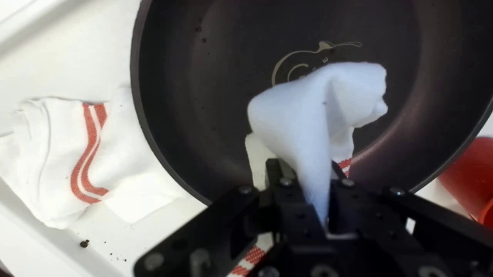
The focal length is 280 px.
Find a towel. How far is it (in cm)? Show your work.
Location: (296, 112)
Endpoints: (287, 162), (386, 86)
Size in the image = sqrt((386 - 287)^2 + (162 - 86)^2) = 125 px
True size ≈ 6.0 cm
Depth = focal length * true size / size in the image = 280 * 6.0 / 125 = 13.4 cm
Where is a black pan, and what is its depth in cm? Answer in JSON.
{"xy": [208, 100], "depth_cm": 29.8}
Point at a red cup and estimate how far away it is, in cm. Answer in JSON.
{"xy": [467, 177], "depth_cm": 29.8}
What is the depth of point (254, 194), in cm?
11.6
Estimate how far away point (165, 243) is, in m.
0.088
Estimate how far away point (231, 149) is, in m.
0.327
